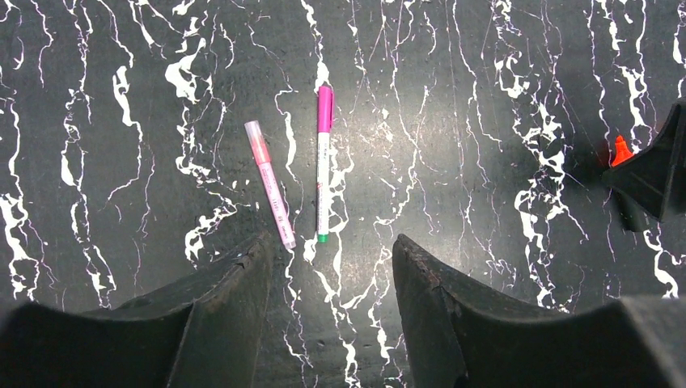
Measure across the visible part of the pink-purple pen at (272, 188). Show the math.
True size ≈ 11.9 cm
Edges: (250, 121), (292, 248)
Size in the image = √((292 - 250)² + (248 - 121)²) = 134 px
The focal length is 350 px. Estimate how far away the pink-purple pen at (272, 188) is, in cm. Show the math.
Depth = focal length × true size / size in the image = 350 × 11.9 / 134 = 31.1 cm
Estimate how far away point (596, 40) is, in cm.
34.9
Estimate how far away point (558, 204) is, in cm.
35.2
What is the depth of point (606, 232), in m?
0.358
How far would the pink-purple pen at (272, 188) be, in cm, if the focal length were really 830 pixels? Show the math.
Depth = focal length × true size / size in the image = 830 × 11.9 / 134 = 73.7 cm
